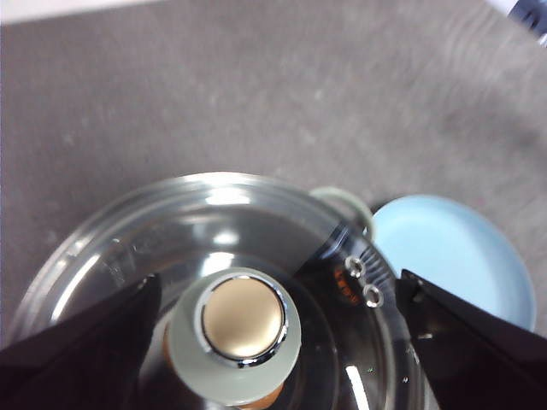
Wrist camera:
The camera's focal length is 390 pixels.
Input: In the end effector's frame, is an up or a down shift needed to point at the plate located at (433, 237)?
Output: down
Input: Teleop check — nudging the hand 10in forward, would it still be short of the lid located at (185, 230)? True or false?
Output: False.
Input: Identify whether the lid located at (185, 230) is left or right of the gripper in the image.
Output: left
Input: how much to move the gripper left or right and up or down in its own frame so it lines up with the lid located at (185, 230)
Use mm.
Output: left by 71; down by 48
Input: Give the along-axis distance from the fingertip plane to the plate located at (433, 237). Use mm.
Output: 315
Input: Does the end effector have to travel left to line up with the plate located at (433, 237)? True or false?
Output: False.
